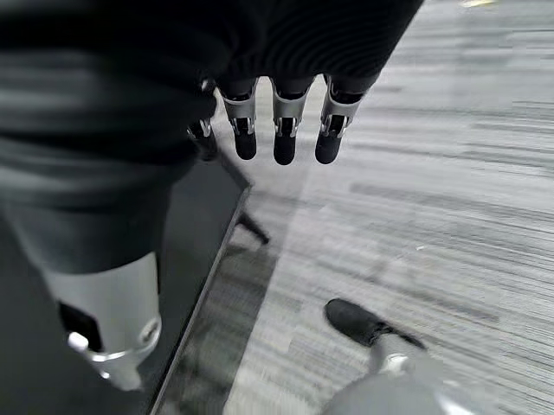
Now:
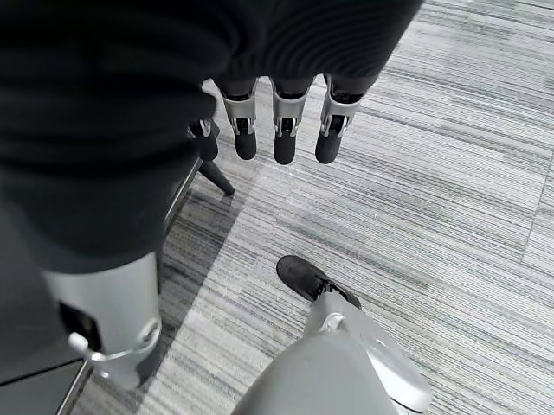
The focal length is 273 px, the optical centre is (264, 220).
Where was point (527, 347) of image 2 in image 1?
out of view
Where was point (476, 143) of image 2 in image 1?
[509, 162]
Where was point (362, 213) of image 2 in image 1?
[405, 247]
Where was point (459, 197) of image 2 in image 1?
[506, 218]
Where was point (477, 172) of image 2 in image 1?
[518, 190]
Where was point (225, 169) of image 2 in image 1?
[258, 219]
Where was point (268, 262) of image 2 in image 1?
[315, 309]
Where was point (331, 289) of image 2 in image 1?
[390, 332]
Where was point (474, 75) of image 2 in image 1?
[485, 101]
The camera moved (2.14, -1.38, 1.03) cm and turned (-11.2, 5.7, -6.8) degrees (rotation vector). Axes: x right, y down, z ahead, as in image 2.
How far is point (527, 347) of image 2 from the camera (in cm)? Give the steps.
Same point in image 1: out of view, so can't triangulate
Depth by eye ≈ 46.7 cm
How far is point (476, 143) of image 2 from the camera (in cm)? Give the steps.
Same point in image 1: (509, 162)
Lens distortion: small
With the camera's turn undone = (509, 162) rotated by (11.2, -5.7, 6.8) degrees = (482, 138)
Parallax in x = 482 - 476 = 6 px, too small to triangulate
Depth by eye ≈ 56.6 cm
